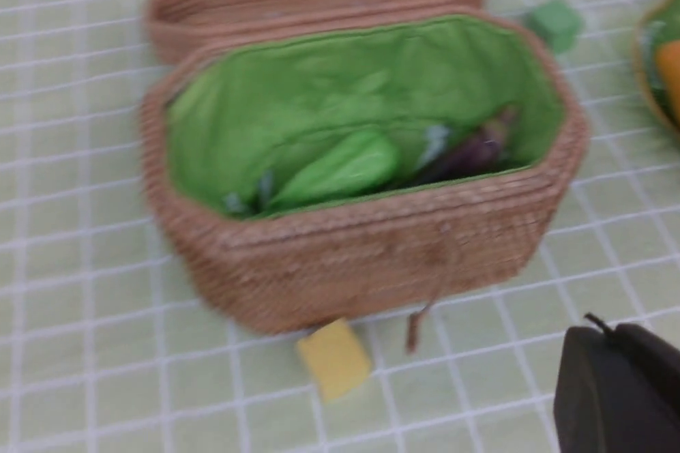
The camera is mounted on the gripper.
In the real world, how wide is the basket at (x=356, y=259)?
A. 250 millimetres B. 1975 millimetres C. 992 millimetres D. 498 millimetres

A.

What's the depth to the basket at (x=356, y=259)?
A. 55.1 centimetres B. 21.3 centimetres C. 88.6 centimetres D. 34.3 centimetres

D.

